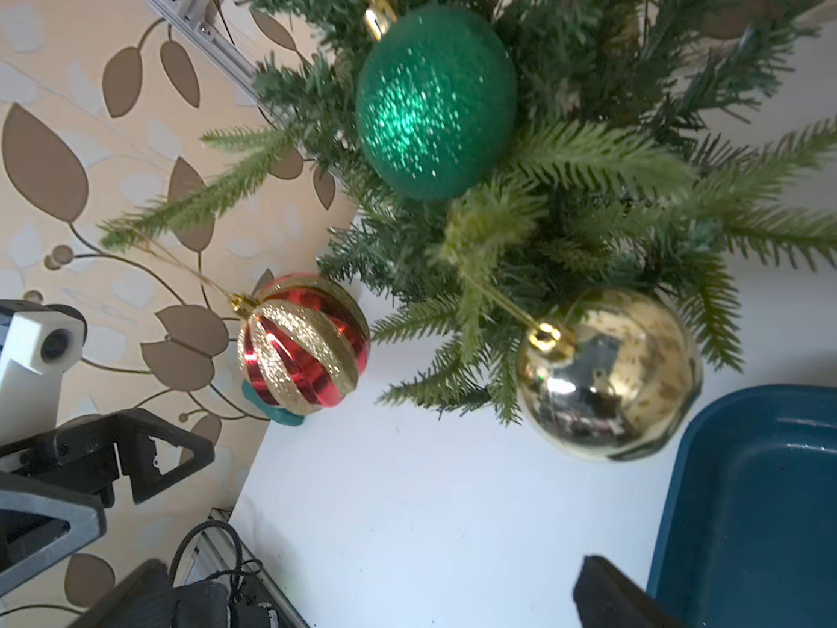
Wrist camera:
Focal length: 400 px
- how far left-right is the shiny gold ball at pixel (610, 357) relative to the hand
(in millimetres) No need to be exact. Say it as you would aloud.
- right by seventy-six millimetres
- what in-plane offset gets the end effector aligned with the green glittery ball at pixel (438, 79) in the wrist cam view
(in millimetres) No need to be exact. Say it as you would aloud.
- right by twenty-two millimetres, up by one hundred four millimetres
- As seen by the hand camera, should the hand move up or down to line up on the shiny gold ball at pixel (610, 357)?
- up
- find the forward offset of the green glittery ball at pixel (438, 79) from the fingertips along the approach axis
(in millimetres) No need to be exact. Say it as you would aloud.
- eighty-nine millimetres
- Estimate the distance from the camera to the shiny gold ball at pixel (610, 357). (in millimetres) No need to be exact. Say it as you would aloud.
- one hundred twenty-seven millimetres
